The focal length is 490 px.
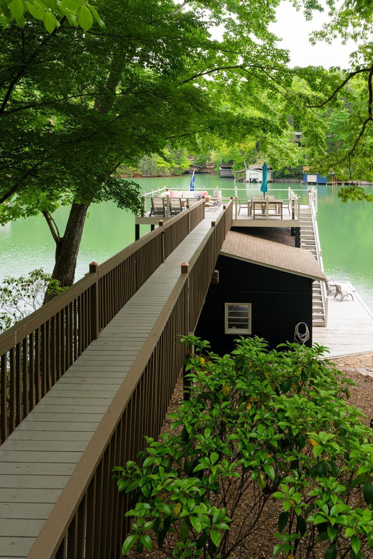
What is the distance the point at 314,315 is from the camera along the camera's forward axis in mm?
19234

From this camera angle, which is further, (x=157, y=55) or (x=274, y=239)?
(x=274, y=239)

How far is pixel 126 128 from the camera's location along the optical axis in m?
8.13

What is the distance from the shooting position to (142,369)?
11.1 ft

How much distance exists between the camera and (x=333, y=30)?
15.3 metres

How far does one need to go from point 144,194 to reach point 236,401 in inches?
610

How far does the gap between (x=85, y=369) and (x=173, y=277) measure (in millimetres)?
4678

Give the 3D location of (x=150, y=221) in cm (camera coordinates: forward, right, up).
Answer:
(1978, -144, 233)

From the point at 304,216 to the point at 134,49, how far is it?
1782 cm

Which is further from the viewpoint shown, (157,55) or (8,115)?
(157,55)

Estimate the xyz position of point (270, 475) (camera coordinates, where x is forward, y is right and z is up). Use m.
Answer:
(3.10, 0.53, -1.24)

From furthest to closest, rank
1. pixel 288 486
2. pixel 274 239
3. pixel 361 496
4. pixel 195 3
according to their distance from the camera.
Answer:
pixel 274 239 > pixel 195 3 > pixel 361 496 > pixel 288 486

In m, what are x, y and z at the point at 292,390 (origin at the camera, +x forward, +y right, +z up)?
(5.09, 1.09, -1.14)

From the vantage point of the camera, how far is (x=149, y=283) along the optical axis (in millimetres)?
9469

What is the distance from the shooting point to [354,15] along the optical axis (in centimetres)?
1451

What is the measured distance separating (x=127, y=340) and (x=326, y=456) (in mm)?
3027

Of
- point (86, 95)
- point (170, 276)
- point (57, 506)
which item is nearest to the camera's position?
point (57, 506)

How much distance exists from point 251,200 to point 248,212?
98 cm

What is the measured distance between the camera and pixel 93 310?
632 centimetres

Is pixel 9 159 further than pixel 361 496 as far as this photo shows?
Yes

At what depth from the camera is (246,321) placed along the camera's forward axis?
16.4 meters

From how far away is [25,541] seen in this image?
2711 millimetres

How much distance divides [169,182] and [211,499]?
66.6 meters
